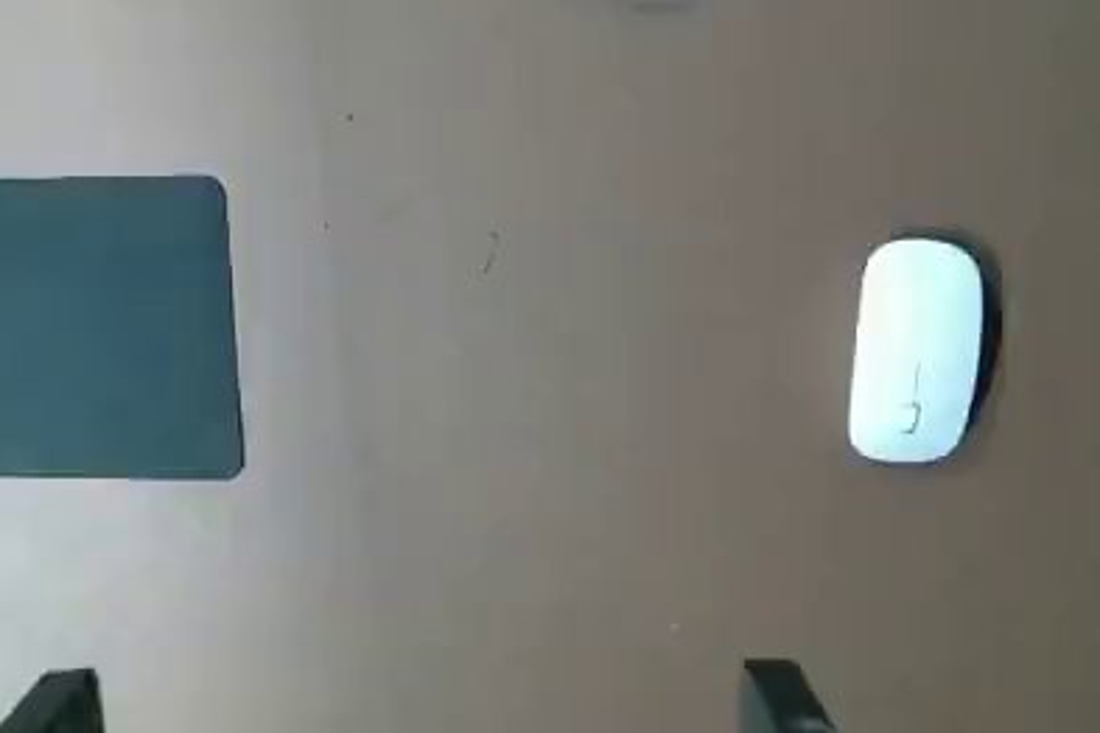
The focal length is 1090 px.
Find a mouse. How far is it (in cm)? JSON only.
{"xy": [913, 345], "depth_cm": 51.8}
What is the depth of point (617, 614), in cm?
57.6
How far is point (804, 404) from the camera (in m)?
0.549
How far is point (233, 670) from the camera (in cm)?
60.2
